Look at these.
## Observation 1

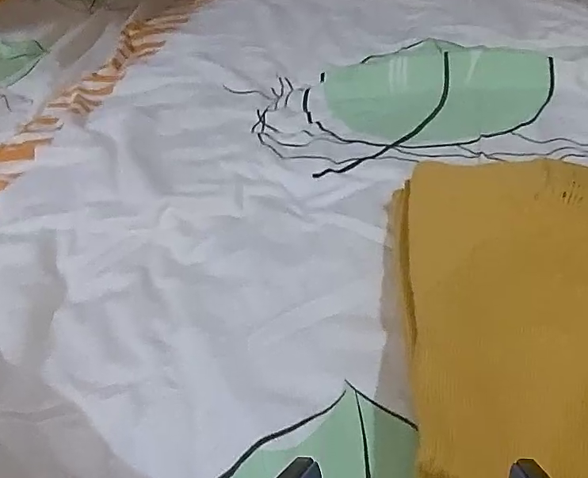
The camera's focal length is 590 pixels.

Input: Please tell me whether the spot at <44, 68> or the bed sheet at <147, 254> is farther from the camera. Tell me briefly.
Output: Probably the spot at <44, 68>.
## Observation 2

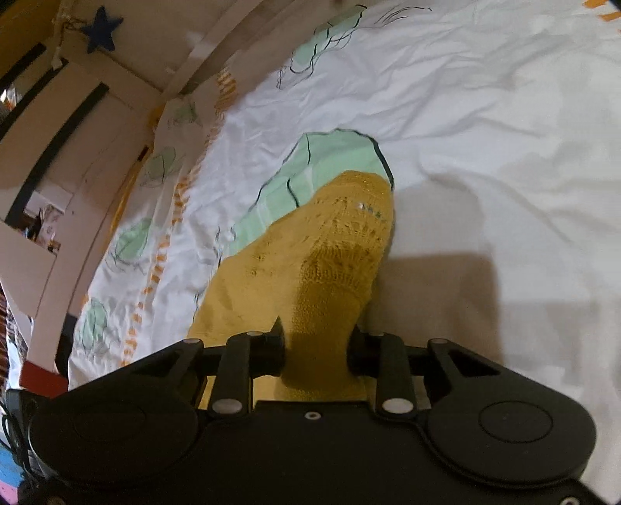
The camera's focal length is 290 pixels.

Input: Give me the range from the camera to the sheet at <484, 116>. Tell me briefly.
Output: 0.156 meters.
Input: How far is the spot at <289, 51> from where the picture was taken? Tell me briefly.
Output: It's 0.654 meters away.
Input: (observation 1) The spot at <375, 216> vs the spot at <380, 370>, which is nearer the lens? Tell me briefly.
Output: That would be the spot at <380, 370>.
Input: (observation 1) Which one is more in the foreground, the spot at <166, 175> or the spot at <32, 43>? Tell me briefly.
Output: Going with the spot at <166, 175>.
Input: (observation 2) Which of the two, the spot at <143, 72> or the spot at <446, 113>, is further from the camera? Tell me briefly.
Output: The spot at <143, 72> is more distant.
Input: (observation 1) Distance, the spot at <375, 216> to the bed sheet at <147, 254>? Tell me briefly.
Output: That's roughly 0.155 meters.
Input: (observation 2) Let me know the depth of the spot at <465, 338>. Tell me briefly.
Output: Roughly 0.122 meters.
